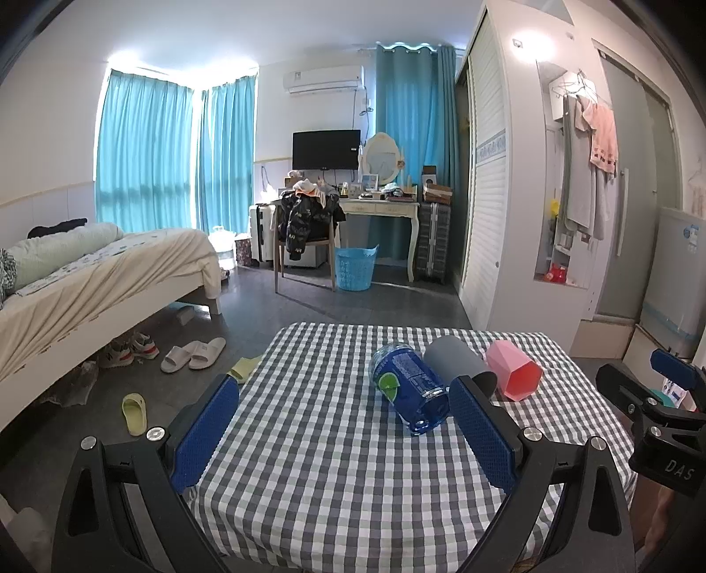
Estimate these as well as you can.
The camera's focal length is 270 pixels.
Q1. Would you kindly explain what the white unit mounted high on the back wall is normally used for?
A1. It is an air conditioner, normally used to cool or heat the air in a room.

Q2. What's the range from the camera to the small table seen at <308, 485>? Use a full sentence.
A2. The distance between the lens and the small table seen at <308, 485> is 22 centimetres.

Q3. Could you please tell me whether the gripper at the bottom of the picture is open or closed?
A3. The gripper is open, with its two blue-padded jaws spread well apart.

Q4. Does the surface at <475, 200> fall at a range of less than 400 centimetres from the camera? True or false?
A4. true

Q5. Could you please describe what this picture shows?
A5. The picture shows a bedroom with a bed on the left, teal curtains, a cluttered dressing table and a television at the back, and, in front of a gripper, a black-and-white checked cloth with a blue container, a grey cup-like object and a pink cup-like object lying on it.

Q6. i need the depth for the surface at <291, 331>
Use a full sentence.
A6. The depth of the surface at <291, 331> is 51 centimetres.

